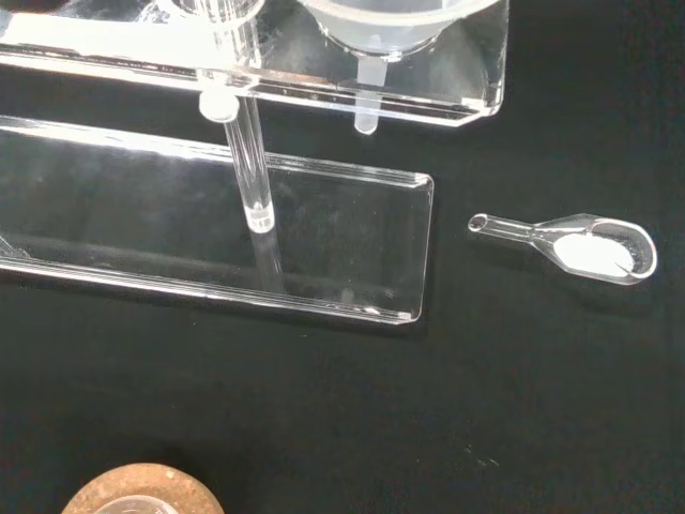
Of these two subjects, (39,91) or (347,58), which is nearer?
(347,58)

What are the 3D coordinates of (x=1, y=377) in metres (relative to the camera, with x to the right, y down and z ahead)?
(-0.181, 0.063, 0.347)

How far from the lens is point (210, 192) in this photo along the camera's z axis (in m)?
0.393

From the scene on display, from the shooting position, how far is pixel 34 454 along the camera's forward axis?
0.332 m

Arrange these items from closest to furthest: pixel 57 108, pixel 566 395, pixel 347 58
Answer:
1. pixel 347 58
2. pixel 566 395
3. pixel 57 108

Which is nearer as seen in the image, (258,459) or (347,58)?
(347,58)

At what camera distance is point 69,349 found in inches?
13.93

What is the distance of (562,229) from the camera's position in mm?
378

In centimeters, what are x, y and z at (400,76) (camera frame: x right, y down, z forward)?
(1.7, -5.7, 20.7)

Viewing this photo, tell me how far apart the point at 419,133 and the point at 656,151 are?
15.1 centimetres

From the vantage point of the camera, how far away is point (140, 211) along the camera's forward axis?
1.266 ft

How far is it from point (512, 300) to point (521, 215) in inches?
2.18

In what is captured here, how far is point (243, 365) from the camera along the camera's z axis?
354 mm

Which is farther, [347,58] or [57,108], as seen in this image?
[57,108]

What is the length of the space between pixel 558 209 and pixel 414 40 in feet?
0.772

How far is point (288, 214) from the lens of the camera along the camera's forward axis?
0.389 m

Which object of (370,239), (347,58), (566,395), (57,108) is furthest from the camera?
(57,108)

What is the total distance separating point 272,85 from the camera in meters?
0.210

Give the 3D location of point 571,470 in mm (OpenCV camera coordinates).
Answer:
(116, 110, 339)

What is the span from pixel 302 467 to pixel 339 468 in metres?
0.019

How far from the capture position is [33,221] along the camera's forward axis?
0.381 m

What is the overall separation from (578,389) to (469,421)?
0.063m

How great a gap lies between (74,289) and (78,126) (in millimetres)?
108
